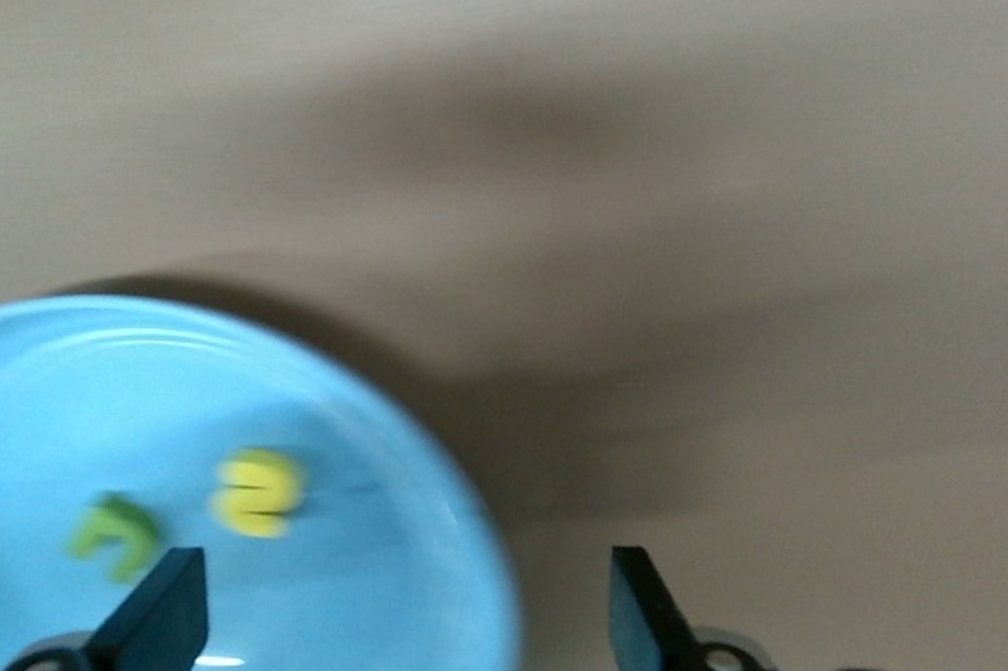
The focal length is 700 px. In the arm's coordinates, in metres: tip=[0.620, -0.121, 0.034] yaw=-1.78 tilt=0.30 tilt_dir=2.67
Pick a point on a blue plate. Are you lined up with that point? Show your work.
Blue plate: pixel (24, 409)
Spot straight below the gripper: (422, 497)
Error right in the image: about -0.113 m
Error up in the image: about 0.020 m
Image right, in the arm's axes = (cos(yaw), sin(yaw)) = (cos(-1.78), sin(-1.78)) = (-0.208, -0.978)
Image up, in the arm's axes = (-sin(yaw), cos(yaw)) = (0.978, -0.208)
Move = error right * image right + error up * image up = -0.113 * (-0.208, -0.978) + 0.020 * (0.978, -0.208) = (0.043, 0.106) m
Goal = tip + move = (0.620, -0.121) + (0.043, 0.106) = (0.663, -0.015) m
Length of the move = sqrt(0.043^2 + 0.106^2) = 0.114 m
Lined up (within 0.02 m)? 0.114 >= 0.02, so no
